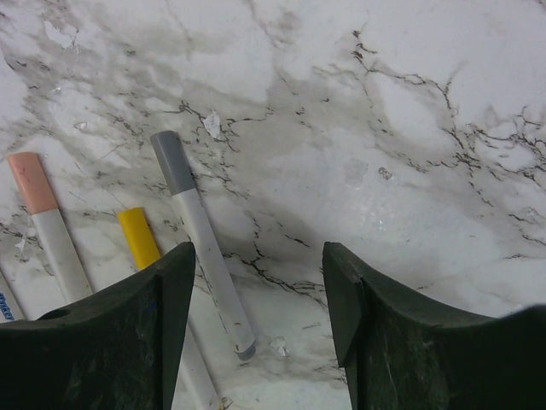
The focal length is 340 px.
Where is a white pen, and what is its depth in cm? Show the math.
Position in the image: (165, 143)
Edge pixels: (162, 132), (248, 359)
Size in pixels = sqrt((248 - 162)^2 + (359 - 132)^2) = 243 px
Real size ≈ 12.4 cm
Depth = focal length * real size / size in pixels = 340 * 12.4 / 243 = 17.3 cm
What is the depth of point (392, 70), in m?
0.166
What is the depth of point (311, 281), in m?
0.178
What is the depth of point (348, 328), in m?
0.104
